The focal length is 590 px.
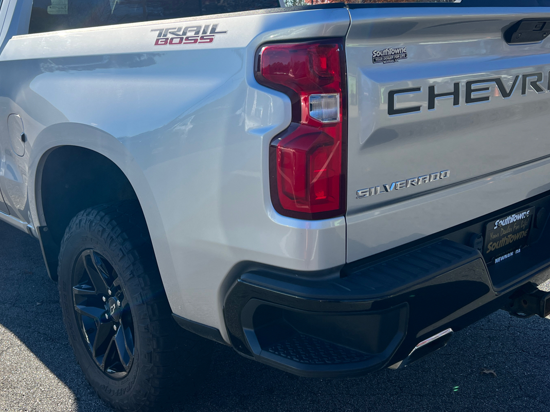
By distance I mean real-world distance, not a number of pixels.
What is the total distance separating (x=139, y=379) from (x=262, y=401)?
0.60 m

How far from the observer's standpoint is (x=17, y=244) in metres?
4.58

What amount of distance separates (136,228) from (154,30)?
755mm

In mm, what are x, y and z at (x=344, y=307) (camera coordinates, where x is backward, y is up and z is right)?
(-1671, -279, 192)

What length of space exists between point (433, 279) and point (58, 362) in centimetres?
200

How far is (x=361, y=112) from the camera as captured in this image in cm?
170

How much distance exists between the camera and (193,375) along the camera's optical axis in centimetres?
233

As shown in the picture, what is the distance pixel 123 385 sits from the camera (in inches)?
94.7

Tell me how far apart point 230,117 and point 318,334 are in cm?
69

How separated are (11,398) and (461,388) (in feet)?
6.58

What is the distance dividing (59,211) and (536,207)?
7.10 feet

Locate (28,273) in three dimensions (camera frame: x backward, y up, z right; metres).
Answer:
(-4.02, -0.46, -1.70)

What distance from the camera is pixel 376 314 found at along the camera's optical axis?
169 centimetres

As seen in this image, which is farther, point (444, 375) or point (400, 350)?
point (444, 375)

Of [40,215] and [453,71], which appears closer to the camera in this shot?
[453,71]

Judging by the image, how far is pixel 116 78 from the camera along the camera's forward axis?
2.17 meters

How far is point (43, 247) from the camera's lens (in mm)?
2859

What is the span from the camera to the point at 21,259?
4.27 metres

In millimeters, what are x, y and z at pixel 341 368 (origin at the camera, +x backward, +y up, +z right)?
(-1755, -467, 191)

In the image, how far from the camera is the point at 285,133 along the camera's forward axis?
1.67 meters
